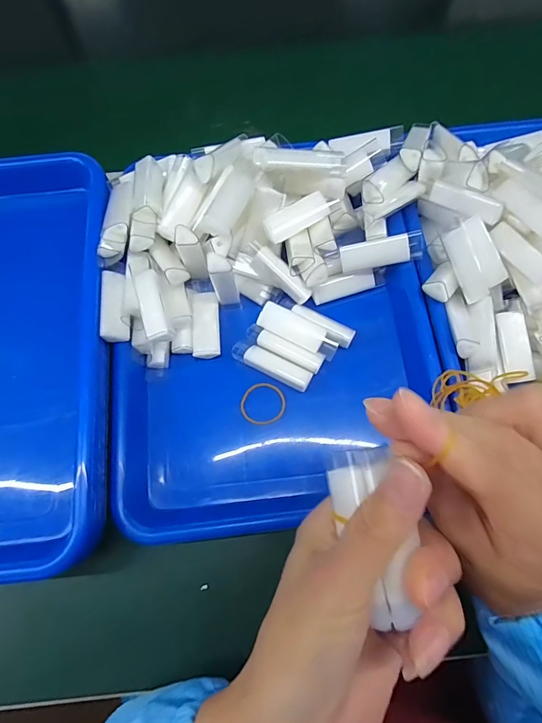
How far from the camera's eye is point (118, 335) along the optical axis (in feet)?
1.007

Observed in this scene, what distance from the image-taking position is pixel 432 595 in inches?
6.36

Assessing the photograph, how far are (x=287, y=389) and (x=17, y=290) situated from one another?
14.34 inches

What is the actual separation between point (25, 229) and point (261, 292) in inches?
12.42

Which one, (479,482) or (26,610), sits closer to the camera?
(479,482)

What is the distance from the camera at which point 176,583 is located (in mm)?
653

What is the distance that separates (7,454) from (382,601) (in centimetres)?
46.8

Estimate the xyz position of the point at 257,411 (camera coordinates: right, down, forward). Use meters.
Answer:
(-0.011, 0.040, 0.320)

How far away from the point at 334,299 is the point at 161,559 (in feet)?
1.762

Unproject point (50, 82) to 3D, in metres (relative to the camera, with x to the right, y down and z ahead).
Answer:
(-0.552, -0.698, 1.002)

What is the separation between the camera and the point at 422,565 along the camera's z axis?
6.54 inches

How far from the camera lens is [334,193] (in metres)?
0.338

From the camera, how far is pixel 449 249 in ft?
0.990

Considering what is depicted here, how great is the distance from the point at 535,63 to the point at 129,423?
91.6 centimetres

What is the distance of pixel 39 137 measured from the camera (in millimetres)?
1021

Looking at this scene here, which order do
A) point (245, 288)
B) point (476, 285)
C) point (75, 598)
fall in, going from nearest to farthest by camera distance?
point (476, 285) < point (245, 288) < point (75, 598)

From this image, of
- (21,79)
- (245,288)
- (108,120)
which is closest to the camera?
(245,288)

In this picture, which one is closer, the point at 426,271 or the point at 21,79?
the point at 426,271

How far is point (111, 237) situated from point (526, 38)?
0.848m

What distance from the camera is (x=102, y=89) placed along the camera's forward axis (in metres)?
1.085

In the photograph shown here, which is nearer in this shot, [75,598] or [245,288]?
[245,288]

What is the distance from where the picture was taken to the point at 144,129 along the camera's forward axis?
1163 mm

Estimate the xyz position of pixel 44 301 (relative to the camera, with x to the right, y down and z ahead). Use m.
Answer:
(-0.282, -0.075, 0.500)
